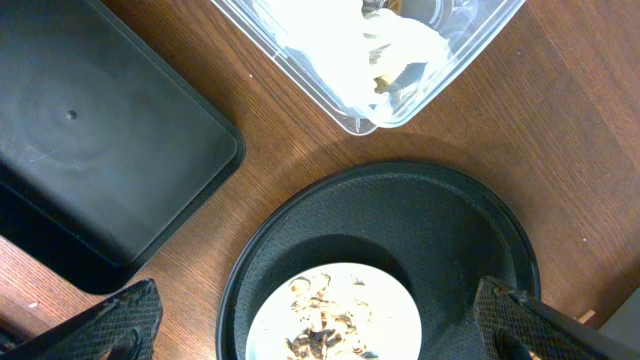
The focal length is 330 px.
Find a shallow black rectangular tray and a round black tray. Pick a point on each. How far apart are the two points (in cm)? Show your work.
Shallow black rectangular tray: pixel (121, 148), depth ≈ 29.0 cm
Round black tray: pixel (405, 218), depth ≈ 34.9 cm
Difference across the image ≈ 27.9 cm
Depth difference = 34.9 - 29.0 = 5.9 cm
Straight-line distance = sqrt(difference across the image^2 + depth difference^2) = sqrt(27.9^2 + 5.9^2) = 28.5 cm
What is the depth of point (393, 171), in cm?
33.5
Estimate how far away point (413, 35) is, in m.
0.269
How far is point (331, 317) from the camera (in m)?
0.332
